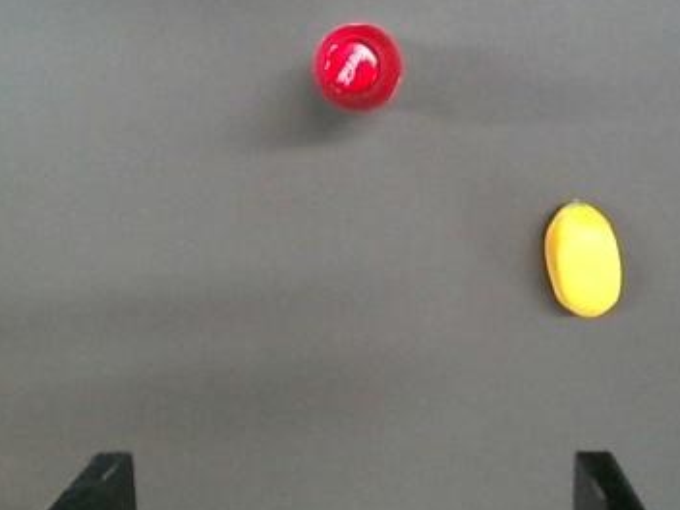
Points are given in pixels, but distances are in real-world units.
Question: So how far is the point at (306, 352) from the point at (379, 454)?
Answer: 4.0 inches.

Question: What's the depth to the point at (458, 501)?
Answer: 23.8 inches.

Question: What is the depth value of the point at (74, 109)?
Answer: 21.4 inches.

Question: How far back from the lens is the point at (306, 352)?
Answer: 22.8 inches.

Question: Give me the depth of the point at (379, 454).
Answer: 23.6 inches.

